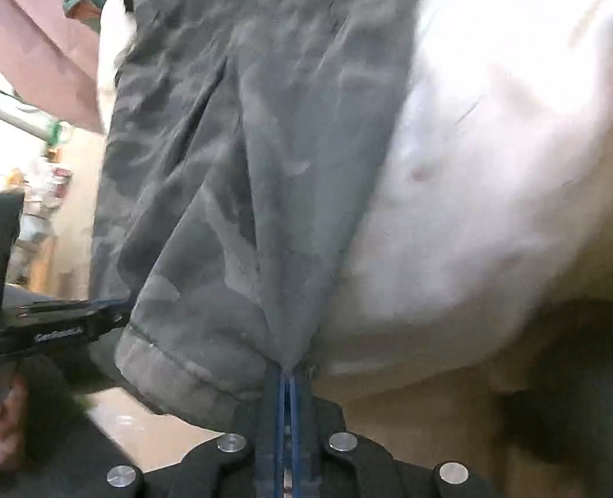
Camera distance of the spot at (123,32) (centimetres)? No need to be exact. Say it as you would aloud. Fifty-three centimetres
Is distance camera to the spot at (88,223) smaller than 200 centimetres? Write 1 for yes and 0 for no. 1
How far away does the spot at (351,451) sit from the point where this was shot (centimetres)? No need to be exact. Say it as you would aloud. Seven centimetres
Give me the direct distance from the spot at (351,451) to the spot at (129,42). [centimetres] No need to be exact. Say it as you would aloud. Seventy-three centimetres
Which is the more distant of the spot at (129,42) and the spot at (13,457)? The spot at (129,42)
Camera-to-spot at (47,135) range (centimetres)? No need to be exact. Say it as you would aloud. Two hundred eighteen centimetres
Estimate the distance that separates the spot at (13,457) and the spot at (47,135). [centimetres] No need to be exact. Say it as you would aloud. Two hundred ninety-seven centimetres
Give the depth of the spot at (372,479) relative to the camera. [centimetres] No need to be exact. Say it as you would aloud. Six centimetres
